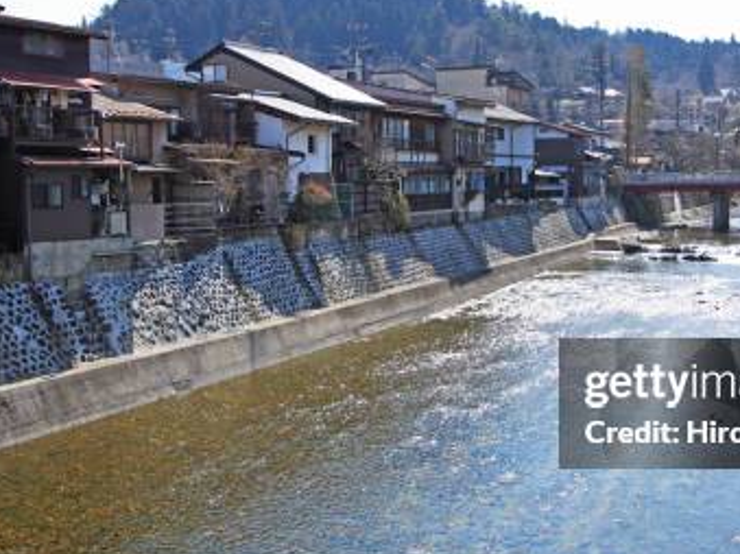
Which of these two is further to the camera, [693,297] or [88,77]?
[693,297]

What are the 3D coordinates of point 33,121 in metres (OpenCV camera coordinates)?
(-8.09, -3.78, 23.71)

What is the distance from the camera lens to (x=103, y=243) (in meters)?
24.4

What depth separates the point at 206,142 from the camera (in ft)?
105

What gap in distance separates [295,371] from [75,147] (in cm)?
816

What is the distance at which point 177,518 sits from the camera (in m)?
16.1

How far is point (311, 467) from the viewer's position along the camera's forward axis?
1864 centimetres

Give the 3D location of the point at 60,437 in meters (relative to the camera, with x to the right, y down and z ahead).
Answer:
(-6.25, 3.24, 19.97)

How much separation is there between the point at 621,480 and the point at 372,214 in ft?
69.5

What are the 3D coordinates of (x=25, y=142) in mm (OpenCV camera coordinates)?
(-8201, -3212, 23445)

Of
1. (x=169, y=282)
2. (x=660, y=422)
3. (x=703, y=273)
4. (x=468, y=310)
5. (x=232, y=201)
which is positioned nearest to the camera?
(x=660, y=422)

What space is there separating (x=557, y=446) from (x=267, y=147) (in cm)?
1778

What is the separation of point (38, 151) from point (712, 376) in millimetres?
18338

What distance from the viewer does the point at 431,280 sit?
38310mm

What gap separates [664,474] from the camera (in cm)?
1809

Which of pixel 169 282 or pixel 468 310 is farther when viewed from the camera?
pixel 468 310

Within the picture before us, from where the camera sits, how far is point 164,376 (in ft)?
76.4

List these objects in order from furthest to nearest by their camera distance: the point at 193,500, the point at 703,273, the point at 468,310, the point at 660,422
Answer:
the point at 703,273 → the point at 468,310 → the point at 660,422 → the point at 193,500

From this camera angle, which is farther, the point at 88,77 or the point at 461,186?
the point at 461,186

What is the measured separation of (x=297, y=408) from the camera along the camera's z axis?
22.8 m

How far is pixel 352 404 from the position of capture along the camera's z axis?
2321 cm

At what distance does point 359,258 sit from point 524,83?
4118 cm

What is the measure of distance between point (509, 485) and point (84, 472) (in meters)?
7.83
